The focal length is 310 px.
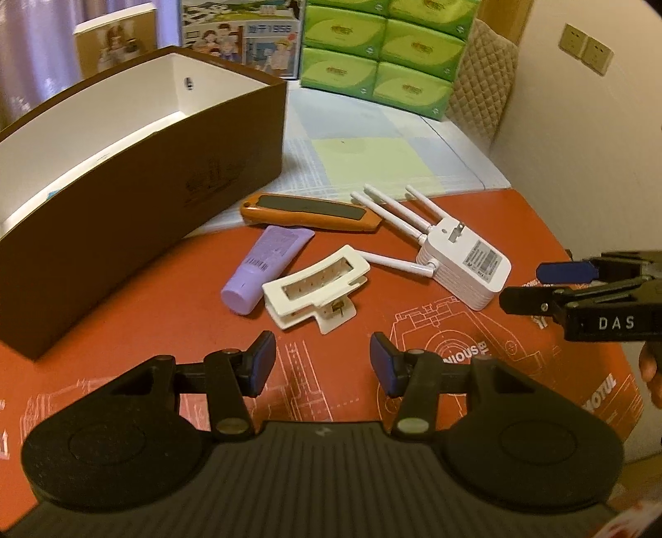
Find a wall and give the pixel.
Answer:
(579, 145)

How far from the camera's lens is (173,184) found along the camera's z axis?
22.4 centimetres

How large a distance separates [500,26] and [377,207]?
812mm

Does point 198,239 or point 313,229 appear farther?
point 313,229

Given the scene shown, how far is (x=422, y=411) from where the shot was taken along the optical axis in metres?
0.065

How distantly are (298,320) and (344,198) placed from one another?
158mm

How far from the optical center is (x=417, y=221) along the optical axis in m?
0.305

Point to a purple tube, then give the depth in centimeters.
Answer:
(265, 265), 24.4 centimeters

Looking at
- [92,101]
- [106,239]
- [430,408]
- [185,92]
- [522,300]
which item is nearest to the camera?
[430,408]

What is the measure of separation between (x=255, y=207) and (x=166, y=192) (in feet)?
0.286

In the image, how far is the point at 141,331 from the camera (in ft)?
0.716

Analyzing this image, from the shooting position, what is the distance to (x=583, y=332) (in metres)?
0.110

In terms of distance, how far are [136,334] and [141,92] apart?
1.120ft

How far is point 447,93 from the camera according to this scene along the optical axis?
0.437m

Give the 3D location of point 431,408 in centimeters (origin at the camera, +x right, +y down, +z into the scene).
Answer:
(2.6, 3.6, 6.6)

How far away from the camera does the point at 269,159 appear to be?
12.11 inches

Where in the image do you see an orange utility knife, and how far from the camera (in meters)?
[310,211], 0.291 meters

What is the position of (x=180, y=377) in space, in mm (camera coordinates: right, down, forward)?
(-47, 38, 88)

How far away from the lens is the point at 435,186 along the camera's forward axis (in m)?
0.371

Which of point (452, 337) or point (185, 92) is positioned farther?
point (185, 92)
